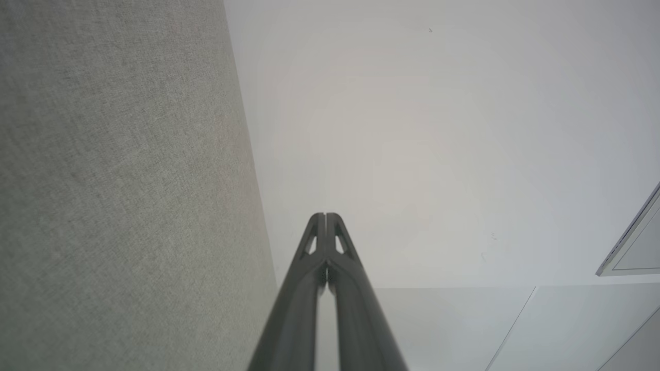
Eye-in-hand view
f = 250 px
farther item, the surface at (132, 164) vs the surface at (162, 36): the surface at (162, 36)
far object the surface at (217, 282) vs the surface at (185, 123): the surface at (217, 282)
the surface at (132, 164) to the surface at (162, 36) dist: 11.4 centimeters
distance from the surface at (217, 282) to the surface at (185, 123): 17.4 centimeters
